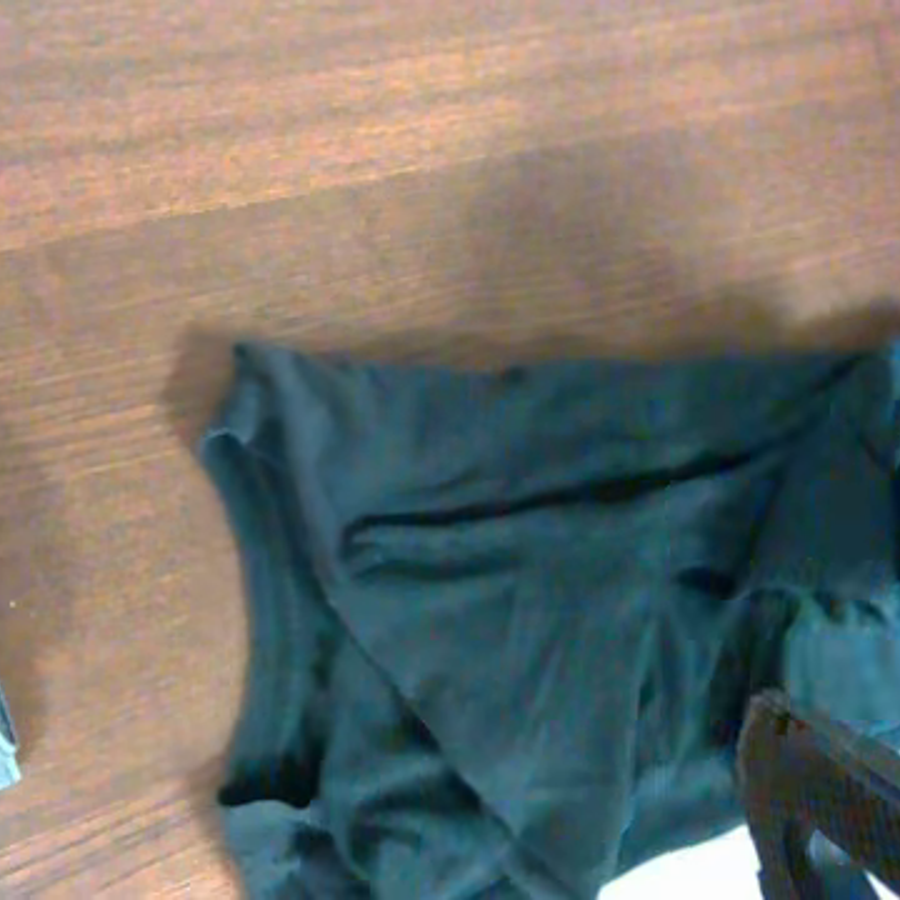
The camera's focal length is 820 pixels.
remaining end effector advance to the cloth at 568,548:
255 mm.
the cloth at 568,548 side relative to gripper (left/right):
Right.
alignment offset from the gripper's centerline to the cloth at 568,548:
Right 103 mm; down 138 mm.
